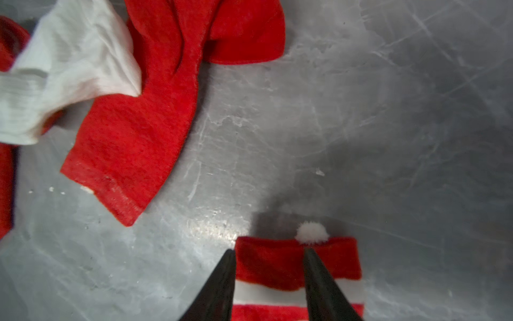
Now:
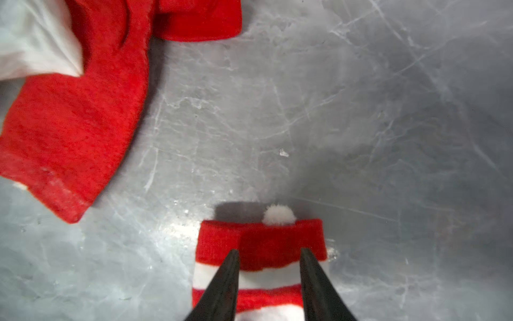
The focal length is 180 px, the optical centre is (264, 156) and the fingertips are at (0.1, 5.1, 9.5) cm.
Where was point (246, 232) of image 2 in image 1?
[280, 248]
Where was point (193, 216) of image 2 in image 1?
[230, 227]
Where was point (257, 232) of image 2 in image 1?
[291, 249]
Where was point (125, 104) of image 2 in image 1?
[175, 121]
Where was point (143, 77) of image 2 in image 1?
[193, 98]
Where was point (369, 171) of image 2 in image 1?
[411, 195]
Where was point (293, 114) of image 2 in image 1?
[331, 134]
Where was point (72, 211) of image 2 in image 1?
[129, 215]
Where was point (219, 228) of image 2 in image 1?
[254, 243]
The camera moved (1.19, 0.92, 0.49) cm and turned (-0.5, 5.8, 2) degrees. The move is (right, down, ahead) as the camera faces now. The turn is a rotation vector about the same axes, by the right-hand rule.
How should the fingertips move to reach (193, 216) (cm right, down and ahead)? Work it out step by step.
Match in image 1: (230, 227)
Lens distortion: small
Corrected for the turn = (230, 227) rotated by (0.5, -5.8, -2) degrees = (213, 228)
Shift in x = 213 - 193 = 20 px
Pixels from centre = 213 - 264 = -51 px
Depth = (focal length * move right - pixels from centre * move ahead) / shift = (180 * 1.19 - (-51) * 0.49) / 20 = (214.2 - (-24.99)) / 20 = 239.19 / 20 = 12.0 cm
Right of the camera ≈ -4.7 cm
Down from the camera ≈ 3.8 cm
Offset = (right, down, depth) - fingertips = (-4.7, 3.8, 12.0) - (0.1, 5.1, 9.5) = (-4.8, -1.3, 2.5) cm
If I closed now, would that point be between the fingertips? no
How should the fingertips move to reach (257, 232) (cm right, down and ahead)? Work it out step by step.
Match in image 1: (291, 249)
Lens distortion: small
Corrected for the turn = (291, 249) rotated by (0.5, -5.8, -2) degrees = (276, 245)
Shift in x = 276 - 257 = 19 px
Pixels from centre = 276 - 264 = 12 px
Depth = (focal length * move right - pixels from centre * move ahead) / shift = (180 * 1.19 - 12 * 0.49) / 19 = (214.2 - 5.88) / 19 = 208.32 / 19 = 11.0 cm
Right of the camera ≈ -0.4 cm
Down from the camera ≈ 4.3 cm
Offset = (right, down, depth) - fingertips = (-0.4, 4.3, 11.0) - (0.1, 5.1, 9.5) = (-0.5, -0.8, 1.5) cm
If I closed now, would that point be between the fingertips? no
